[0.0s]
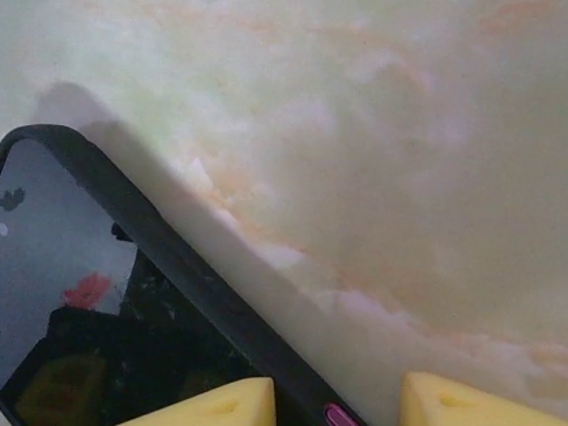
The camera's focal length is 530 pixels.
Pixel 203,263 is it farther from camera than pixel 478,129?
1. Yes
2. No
1
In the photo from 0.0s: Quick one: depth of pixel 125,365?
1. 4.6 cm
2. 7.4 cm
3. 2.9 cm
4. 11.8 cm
4
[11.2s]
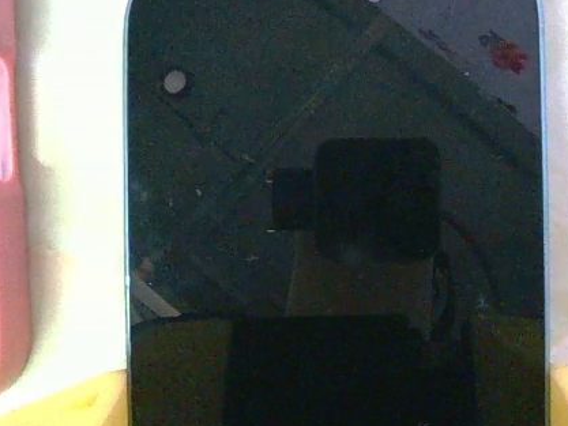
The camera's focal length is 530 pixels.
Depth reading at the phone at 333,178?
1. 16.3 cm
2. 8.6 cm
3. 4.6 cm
2
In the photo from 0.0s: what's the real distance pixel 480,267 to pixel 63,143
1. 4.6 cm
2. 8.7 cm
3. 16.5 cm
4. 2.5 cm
2
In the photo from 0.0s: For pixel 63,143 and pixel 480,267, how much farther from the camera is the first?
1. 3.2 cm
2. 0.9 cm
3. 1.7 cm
1
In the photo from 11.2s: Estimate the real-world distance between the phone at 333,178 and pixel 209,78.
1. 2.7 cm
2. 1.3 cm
1
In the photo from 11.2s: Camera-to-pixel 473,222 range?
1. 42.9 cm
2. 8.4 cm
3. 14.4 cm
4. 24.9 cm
2
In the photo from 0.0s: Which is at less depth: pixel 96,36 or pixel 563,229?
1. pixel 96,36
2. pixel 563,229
2
